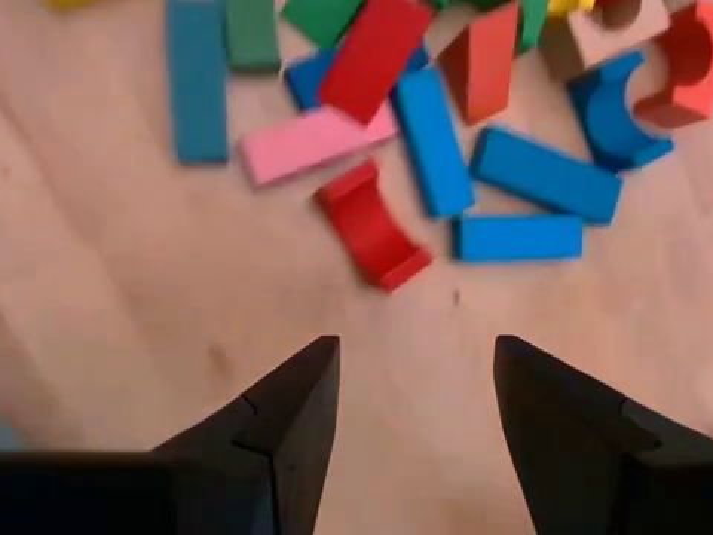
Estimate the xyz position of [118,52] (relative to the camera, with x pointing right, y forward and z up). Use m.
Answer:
(-0.111, 0.226, 0.100)

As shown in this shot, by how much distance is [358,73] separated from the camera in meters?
0.230

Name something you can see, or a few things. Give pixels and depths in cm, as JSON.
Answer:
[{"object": "red arch block", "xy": [372, 223], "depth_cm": 24.3}]

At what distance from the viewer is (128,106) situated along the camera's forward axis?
0.228 m

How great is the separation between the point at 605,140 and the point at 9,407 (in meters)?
0.337

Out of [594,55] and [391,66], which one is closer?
[391,66]

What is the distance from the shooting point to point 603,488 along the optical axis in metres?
0.062

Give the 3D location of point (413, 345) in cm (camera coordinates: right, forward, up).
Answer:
(3.2, 26.7, -4.3)

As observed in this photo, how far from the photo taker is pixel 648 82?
291mm

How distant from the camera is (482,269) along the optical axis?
274mm

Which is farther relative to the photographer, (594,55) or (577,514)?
(594,55)

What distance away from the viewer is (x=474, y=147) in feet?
0.877

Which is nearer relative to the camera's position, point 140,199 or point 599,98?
point 140,199

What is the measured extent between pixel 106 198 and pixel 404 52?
156mm

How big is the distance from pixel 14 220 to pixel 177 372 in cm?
10.0

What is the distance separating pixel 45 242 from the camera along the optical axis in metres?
0.224

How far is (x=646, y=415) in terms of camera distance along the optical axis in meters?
0.066

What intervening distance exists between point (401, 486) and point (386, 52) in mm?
229
